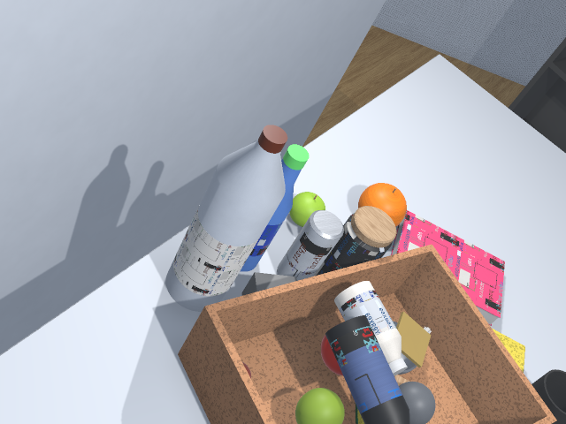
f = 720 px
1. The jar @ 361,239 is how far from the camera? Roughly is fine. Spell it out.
One thousand twenty-six millimetres.
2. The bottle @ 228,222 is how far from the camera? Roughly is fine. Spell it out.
Eight hundred sixty-seven millimetres.
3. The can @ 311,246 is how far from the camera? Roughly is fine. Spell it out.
One thousand twenty-two millimetres.
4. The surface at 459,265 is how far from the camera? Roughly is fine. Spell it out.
One thousand two hundred thirty-six millimetres.
